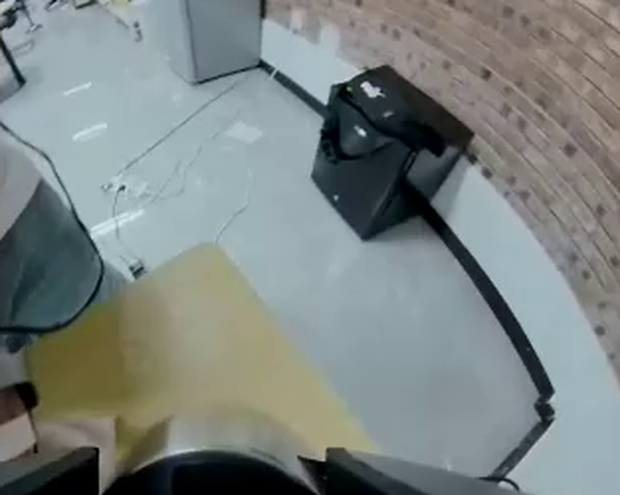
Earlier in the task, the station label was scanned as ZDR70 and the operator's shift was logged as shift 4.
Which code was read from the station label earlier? It was ZDR70.
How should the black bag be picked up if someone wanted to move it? Lift it gently by its strap.
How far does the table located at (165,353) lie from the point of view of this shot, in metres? about 0.29 metres
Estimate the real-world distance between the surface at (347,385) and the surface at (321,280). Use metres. about 0.41 metres
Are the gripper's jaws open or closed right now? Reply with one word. Open
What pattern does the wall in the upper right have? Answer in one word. Brick
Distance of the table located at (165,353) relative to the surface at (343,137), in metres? about 1.11 metres
